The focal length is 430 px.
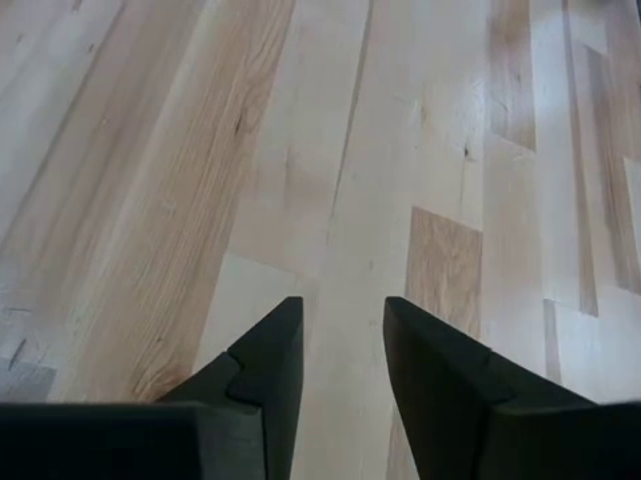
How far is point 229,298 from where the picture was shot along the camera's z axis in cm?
17.5

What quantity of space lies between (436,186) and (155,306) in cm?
15.9

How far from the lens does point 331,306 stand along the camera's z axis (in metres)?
0.193

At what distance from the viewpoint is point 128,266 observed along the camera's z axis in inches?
6.43

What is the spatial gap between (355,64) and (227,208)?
122 mm

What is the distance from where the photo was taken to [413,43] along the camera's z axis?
0.901ft

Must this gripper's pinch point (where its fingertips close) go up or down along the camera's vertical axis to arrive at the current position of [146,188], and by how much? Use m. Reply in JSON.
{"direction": "up", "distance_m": 0.041}

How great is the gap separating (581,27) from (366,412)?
1.227 ft

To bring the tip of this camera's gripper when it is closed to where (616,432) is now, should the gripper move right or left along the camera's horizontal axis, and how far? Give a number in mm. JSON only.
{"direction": "right", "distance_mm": 19}

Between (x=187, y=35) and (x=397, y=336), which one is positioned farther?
(x=187, y=35)

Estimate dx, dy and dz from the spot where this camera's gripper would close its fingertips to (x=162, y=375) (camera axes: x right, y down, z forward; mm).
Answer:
(-65, 30, 46)

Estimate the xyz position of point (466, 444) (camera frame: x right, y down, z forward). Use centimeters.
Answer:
(2.2, 3.1, 6.5)

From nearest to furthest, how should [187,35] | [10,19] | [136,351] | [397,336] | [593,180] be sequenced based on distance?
[397,336] → [136,351] → [10,19] → [187,35] → [593,180]

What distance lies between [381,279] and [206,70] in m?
0.131

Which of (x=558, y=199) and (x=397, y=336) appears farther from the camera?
(x=558, y=199)

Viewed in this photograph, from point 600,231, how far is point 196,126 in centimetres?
26.1

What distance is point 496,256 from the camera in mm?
242

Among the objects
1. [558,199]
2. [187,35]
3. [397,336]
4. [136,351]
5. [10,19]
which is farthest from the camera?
[558,199]

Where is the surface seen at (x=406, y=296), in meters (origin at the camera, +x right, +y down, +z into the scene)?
(0.041, 0.027, 0.210)

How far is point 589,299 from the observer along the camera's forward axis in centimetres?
26.2

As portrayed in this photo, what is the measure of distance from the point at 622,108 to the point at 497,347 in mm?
257

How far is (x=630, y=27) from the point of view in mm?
409

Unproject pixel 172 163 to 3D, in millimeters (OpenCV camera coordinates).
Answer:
(-64, -33, 184)

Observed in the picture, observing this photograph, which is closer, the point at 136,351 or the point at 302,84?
the point at 136,351

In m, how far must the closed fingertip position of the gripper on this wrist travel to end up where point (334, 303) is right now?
0.084

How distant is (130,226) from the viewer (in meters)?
0.169

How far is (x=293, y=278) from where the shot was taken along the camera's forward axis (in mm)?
189
